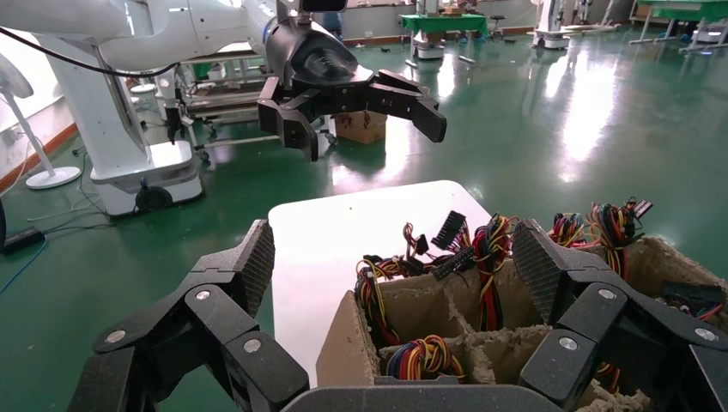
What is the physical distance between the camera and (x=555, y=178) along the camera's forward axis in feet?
8.961

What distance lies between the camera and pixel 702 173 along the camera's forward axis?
2.730m

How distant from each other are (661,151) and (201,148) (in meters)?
3.862

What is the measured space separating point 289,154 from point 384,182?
3.054 feet

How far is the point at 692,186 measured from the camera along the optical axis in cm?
259.3

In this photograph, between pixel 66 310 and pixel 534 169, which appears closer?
pixel 66 310

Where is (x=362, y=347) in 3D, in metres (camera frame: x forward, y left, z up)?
(0.342, 0.004, -0.125)

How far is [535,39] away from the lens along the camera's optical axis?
22.893 feet

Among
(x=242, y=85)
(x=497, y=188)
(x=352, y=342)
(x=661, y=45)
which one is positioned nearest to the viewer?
(x=352, y=342)

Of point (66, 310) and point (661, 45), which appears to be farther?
point (661, 45)

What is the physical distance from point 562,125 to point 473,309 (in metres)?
3.711

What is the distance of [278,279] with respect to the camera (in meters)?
0.819

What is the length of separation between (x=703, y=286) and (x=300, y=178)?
2588mm

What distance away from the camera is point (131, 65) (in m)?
0.542

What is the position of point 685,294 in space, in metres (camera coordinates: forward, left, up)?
(0.395, -0.340, -0.090)

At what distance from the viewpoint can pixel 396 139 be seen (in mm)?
3377

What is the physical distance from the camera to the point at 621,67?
5376 millimetres

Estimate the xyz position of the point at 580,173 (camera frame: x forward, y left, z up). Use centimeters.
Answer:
(277.2, -159.2, 27.1)

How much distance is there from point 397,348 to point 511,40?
8410mm

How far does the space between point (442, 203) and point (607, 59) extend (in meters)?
6.369

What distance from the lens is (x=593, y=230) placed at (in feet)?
1.494

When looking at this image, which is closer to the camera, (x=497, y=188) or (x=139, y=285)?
(x=139, y=285)

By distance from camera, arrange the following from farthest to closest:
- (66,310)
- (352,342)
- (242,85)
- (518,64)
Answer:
(518,64)
(242,85)
(66,310)
(352,342)
